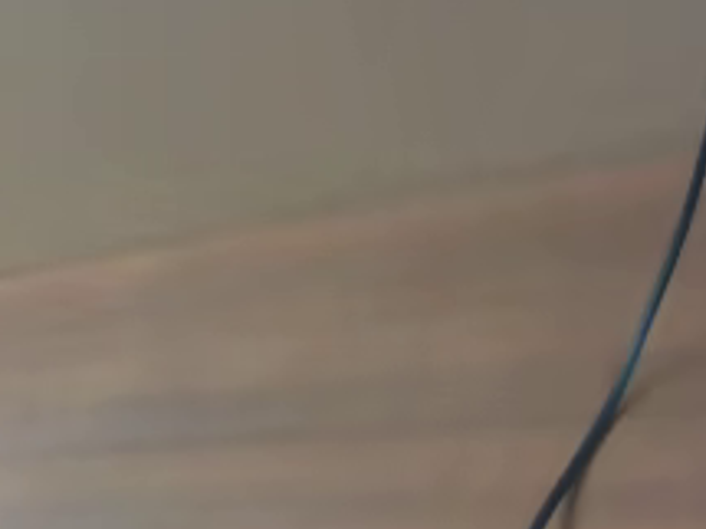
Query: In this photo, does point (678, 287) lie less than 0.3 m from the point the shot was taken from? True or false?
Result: false
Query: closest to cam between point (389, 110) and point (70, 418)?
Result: point (70, 418)
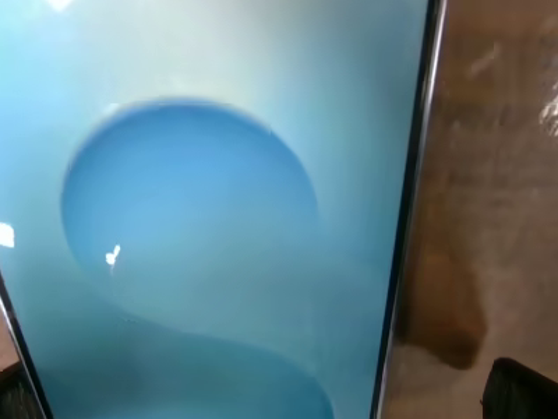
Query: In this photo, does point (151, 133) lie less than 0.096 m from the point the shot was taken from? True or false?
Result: true
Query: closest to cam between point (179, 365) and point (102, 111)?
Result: point (102, 111)
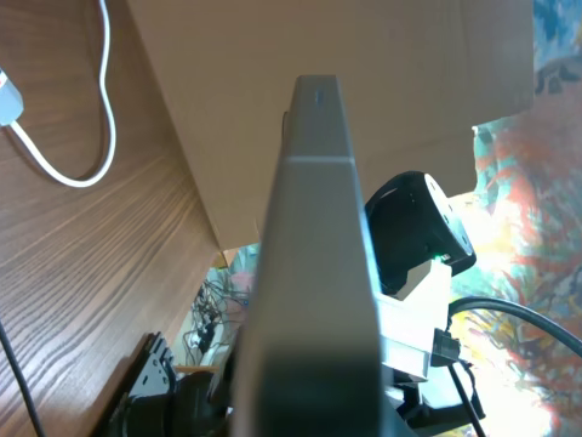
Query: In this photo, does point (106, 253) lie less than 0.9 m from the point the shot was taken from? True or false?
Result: true
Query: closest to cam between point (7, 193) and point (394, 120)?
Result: point (7, 193)
